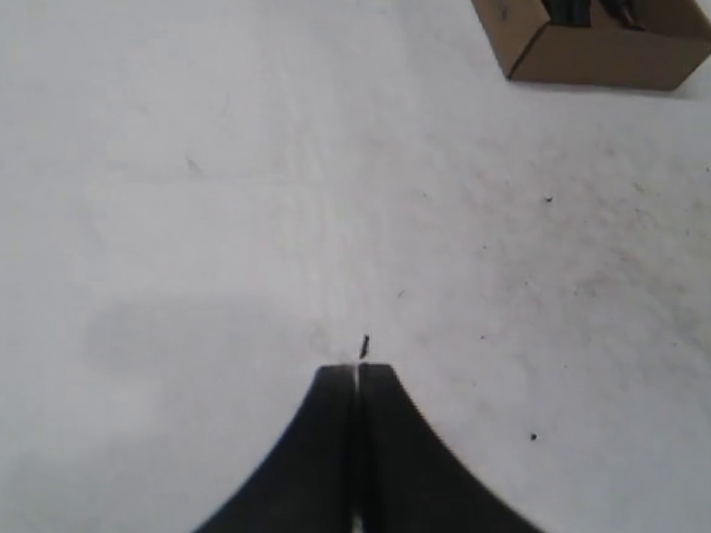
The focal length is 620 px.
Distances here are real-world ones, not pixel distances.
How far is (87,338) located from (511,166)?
25.8 centimetres

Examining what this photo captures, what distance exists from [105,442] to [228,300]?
0.248 feet

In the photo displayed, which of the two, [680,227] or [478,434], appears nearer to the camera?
[478,434]

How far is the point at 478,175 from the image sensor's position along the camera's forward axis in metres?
0.369

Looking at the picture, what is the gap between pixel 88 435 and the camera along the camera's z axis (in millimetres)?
236

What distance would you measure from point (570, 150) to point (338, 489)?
0.377m

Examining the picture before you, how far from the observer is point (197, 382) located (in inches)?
10.13

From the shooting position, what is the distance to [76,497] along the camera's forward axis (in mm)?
225

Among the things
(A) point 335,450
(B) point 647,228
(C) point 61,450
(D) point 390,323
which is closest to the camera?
(A) point 335,450

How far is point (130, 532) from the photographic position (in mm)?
225

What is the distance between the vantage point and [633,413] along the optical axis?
318 mm

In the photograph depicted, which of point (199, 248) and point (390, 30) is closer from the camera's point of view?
point (199, 248)

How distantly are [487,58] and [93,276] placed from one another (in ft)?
0.992

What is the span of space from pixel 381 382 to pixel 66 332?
18.8 cm

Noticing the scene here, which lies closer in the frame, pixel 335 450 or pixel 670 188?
pixel 335 450

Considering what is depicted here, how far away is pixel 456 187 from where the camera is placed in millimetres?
359

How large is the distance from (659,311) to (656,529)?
122mm

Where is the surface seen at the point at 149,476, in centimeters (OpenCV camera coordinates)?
(-7.6, 7.7, 23.5)

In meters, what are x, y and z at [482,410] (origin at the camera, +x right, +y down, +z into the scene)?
(0.058, 0.066, 0.291)

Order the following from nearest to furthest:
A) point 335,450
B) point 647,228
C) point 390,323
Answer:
1. point 335,450
2. point 390,323
3. point 647,228

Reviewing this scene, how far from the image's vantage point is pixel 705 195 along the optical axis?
43.0 centimetres

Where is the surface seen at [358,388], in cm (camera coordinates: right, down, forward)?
(0.1, 2.0, 10.4)

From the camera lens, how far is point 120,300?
264mm
